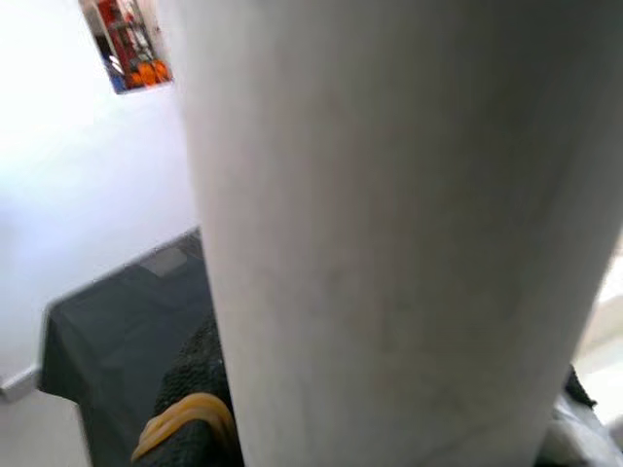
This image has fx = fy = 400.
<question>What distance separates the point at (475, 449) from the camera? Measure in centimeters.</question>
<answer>Its depth is about 6cm.</answer>
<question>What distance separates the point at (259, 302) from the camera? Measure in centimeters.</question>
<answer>Its depth is about 6cm.</answer>
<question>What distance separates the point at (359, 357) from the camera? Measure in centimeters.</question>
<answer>Its depth is about 6cm.</answer>
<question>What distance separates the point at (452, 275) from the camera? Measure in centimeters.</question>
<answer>Its depth is about 5cm.</answer>
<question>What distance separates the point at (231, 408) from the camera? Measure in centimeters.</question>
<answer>Its depth is about 7cm.</answer>
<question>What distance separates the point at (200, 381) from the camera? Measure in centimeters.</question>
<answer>Its depth is about 7cm.</answer>
